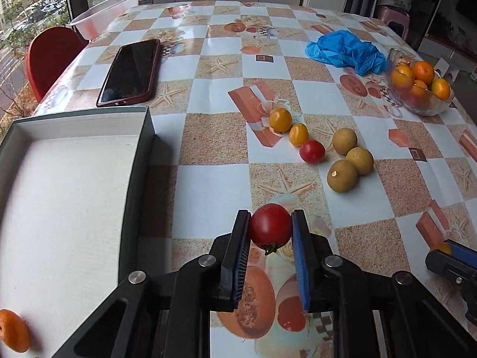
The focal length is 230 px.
### If we cropped this photo down to only its left half, would the crumpled blue glove still be in it?
no

### If the crumpled blue glove gets towed away from the middle of the image, which side goes last, left or right?
left

### A gripper starting at the camera moves straight at a fixed speed. Which of the crumpled blue glove or the red tomato at (270, 226) takes less time to reach?
the red tomato

